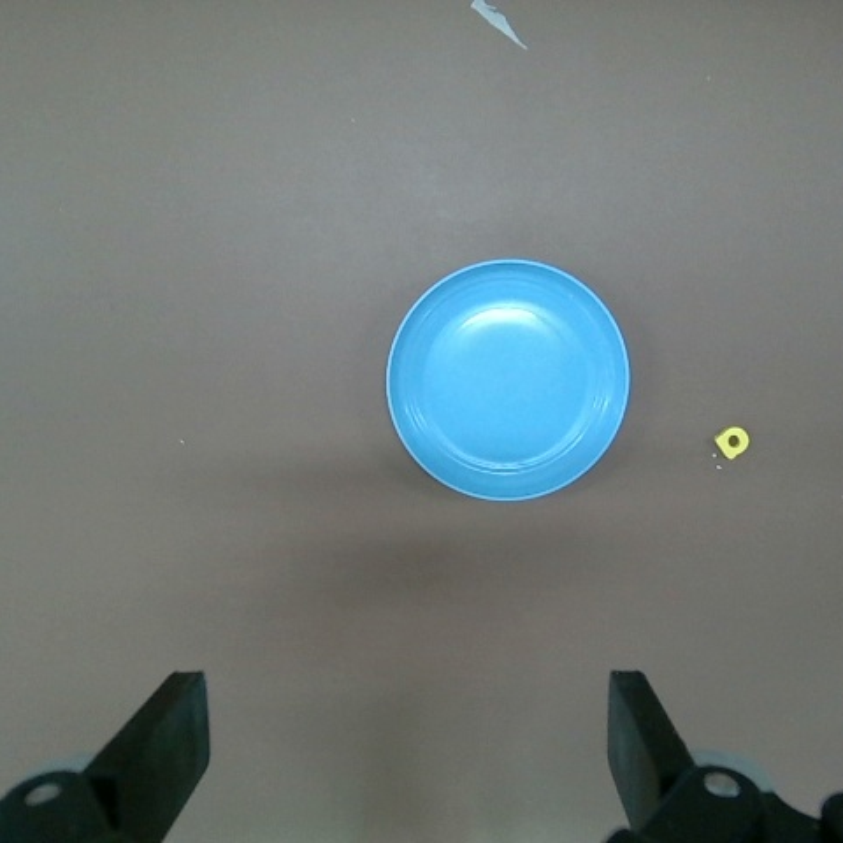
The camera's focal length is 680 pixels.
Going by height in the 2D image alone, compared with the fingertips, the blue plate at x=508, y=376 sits higher.
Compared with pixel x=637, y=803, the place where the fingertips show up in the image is higher.
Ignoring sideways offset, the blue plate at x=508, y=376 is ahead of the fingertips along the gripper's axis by 41.4 cm.
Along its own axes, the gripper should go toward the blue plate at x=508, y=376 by 5.6 cm to the right and 7.0 cm up.
